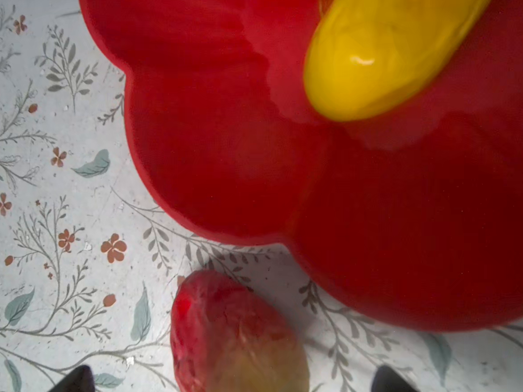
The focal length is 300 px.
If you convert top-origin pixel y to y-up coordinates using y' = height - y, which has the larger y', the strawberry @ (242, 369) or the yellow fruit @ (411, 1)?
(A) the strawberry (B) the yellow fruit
(B)
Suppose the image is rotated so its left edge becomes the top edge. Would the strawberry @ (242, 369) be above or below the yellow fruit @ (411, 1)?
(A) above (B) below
(A)
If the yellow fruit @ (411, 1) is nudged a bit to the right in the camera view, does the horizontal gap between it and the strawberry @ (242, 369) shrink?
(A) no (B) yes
(A)
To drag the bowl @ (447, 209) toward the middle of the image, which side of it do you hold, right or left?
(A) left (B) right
(A)
